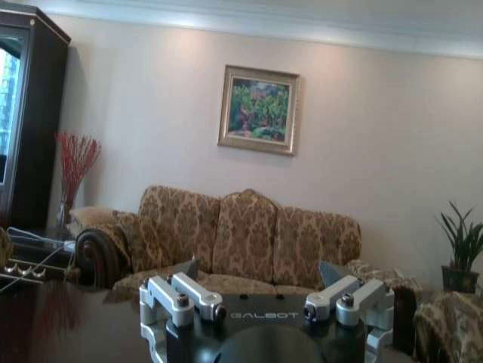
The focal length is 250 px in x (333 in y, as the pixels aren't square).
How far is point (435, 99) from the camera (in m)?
2.490
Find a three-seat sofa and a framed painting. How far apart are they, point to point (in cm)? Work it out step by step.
Three-seat sofa: at (241, 237), depth ≈ 219.5 cm
Framed painting: at (258, 110), depth ≈ 258.8 cm
Offset in the image plane ≈ 95.4 cm
Depth offset = 258.8 - 219.5 = 39.3 cm
Total distance = √(offset in the image plane² + depth offset²) = √(95.4² + 39.3²) = 103.2 cm
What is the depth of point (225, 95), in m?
2.615
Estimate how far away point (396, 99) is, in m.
2.518
